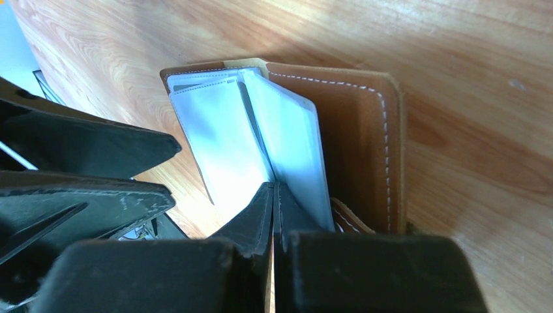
Out of point [506, 120] and point [25, 210], which is closer in?
point [506, 120]

Guess how far point [51, 91] is from the lens. Answer in cm. No need to be exact.
51

Can you tell how far point [462, 96] is from the camera? Answer in cm. No need to be exact.
8

Report the depth value at point [100, 130]. Answer in cm. No need to be exact.
15

Estimate, in the real 3D scene, the distance from point [454, 157] to point [25, 210]. Answer in cm. No need to be exact.
16

Range to point [278, 139]? Answer in cm. No need to be exact.
11

How much distance separates the camera from point [454, 157]? Answer in cm. No need to be exact.
9

